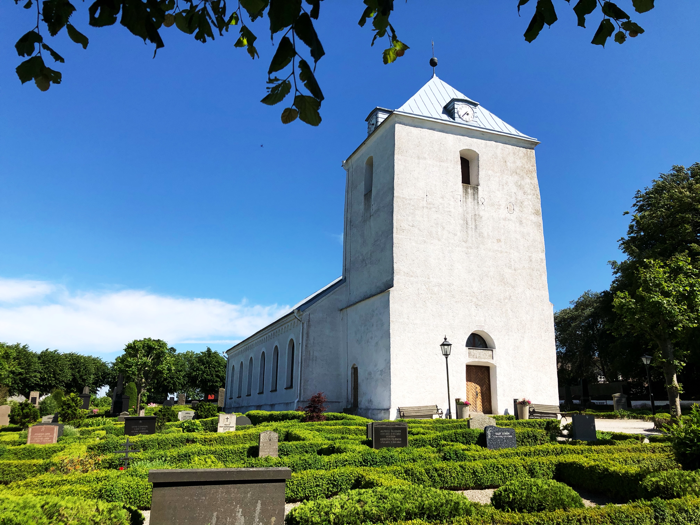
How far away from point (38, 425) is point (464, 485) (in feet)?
37.3

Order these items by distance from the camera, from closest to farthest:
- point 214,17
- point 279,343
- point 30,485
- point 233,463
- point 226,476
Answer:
point 214,17 → point 226,476 → point 30,485 → point 233,463 → point 279,343

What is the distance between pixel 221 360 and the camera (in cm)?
5859

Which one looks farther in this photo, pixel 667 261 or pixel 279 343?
pixel 279 343

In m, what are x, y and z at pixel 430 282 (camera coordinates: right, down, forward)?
(3.18, 0.81, 18.72)

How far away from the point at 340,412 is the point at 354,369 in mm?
2100

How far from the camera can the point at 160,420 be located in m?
20.3

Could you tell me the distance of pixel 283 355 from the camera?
24.6 meters

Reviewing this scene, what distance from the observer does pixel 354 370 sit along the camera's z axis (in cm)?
2039

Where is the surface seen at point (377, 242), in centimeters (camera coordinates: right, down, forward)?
(117, -83, 2020)

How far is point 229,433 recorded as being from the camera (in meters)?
12.3

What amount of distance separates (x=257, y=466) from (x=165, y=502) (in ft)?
13.6

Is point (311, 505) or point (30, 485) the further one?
point (30, 485)

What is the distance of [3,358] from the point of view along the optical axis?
33250 mm

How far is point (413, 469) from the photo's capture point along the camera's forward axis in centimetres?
791

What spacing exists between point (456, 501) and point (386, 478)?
1728mm

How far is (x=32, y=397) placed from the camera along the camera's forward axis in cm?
3111

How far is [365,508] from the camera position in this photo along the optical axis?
5402 mm

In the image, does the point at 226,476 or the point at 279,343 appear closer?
the point at 226,476

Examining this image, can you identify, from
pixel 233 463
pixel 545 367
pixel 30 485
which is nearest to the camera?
pixel 30 485

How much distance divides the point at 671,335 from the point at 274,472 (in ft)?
60.3

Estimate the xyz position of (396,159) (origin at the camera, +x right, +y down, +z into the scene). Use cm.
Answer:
(193, -425, 1962)

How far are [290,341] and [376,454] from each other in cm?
1485
